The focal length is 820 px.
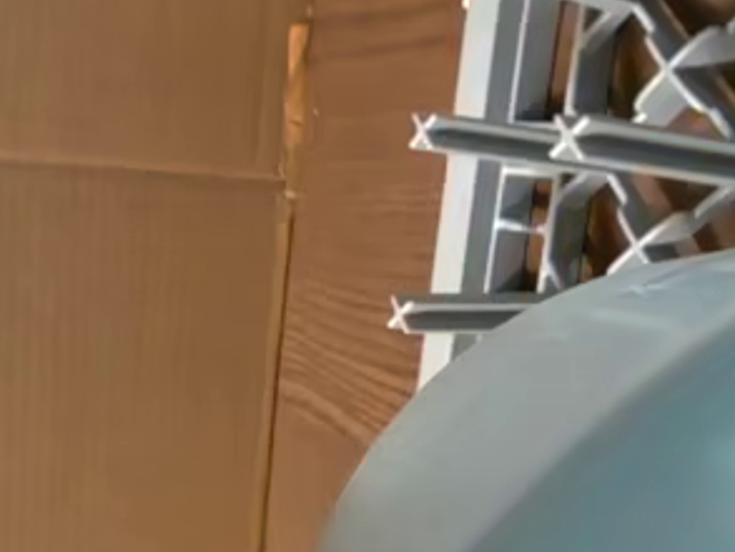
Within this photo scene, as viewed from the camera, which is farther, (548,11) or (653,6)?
(548,11)

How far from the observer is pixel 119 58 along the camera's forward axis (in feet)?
1.341

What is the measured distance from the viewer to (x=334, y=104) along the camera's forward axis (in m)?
0.440

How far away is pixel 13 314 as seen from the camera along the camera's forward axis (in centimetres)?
39.4

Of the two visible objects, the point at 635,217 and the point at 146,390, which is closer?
the point at 635,217

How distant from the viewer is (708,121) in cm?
25.8

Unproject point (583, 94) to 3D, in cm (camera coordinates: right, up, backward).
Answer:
(7.3, 6.2, -29.3)

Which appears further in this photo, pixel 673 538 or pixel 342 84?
pixel 342 84

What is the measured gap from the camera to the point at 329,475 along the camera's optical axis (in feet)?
1.428

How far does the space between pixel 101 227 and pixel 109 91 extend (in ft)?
0.226

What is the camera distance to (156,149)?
0.426m

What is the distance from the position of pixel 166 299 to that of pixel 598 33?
10.26 inches

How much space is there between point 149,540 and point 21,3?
0.294 m

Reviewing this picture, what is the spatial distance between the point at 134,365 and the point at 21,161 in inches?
4.81

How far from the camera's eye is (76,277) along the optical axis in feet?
1.344

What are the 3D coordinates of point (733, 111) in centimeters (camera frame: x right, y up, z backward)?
(10.6, 4.8, -25.1)

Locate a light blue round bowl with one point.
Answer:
(686,488)

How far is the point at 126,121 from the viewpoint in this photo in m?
0.415
